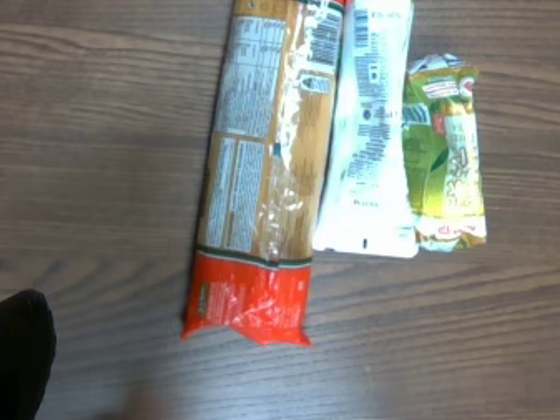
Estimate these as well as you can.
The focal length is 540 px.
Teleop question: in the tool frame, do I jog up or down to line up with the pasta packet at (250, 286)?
Shift down.
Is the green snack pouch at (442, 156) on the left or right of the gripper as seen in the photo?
From what I can see, right.
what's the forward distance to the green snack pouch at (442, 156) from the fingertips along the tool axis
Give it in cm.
Still 25.8 cm.
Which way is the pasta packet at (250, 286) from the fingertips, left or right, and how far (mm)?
Probably 51 mm left.
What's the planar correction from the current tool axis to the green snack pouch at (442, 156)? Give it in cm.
It's 8.0 cm right and 10.7 cm down.
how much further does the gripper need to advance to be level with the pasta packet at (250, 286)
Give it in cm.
Close to 20.7 cm.
